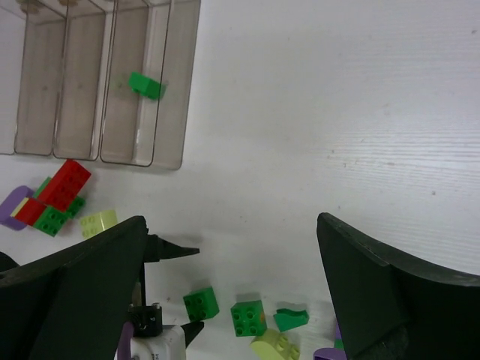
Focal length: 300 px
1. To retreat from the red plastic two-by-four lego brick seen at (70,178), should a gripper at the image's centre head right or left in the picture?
Right.
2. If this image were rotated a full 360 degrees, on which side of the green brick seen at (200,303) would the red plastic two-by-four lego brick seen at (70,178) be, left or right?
Left.
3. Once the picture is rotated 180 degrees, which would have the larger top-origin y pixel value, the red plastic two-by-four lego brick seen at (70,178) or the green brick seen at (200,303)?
The red plastic two-by-four lego brick.
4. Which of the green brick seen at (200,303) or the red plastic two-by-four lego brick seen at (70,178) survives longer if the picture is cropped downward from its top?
The green brick.
